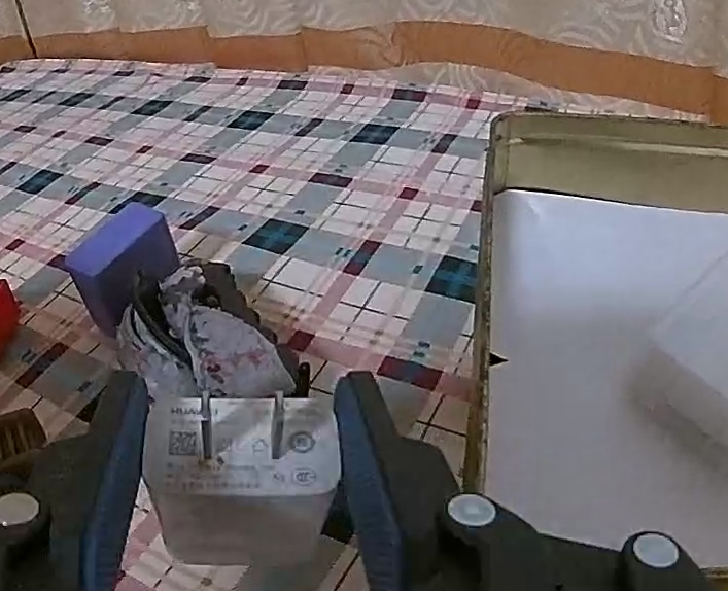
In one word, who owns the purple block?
Unknown.
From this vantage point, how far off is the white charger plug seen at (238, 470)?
12.2 centimeters.
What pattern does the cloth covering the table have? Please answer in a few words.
A plaid pattern.
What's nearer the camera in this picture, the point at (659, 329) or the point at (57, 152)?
The point at (659, 329).
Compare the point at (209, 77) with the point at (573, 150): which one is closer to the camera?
The point at (573, 150).
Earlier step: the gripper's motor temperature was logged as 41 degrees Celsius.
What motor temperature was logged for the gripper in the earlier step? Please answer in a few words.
41 degrees Celsius.
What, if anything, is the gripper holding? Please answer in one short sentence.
The gripper is holding a white charger.
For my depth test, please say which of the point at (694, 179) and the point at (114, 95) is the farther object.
The point at (114, 95).
